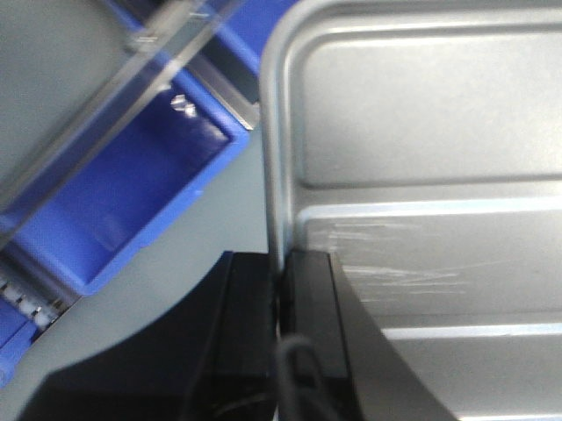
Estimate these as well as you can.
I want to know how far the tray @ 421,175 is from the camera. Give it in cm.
11.6
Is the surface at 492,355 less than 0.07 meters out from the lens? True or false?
False
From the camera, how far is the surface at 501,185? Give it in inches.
4.7
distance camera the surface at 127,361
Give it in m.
0.062
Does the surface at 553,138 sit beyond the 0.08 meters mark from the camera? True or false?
True
